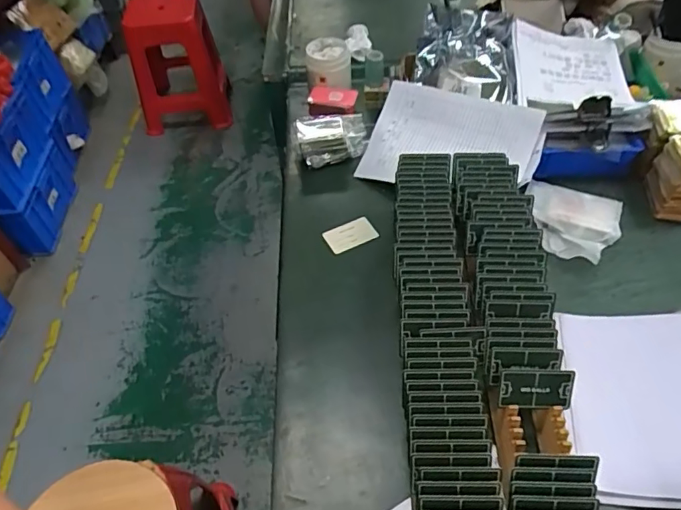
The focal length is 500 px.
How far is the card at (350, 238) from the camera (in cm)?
86.5
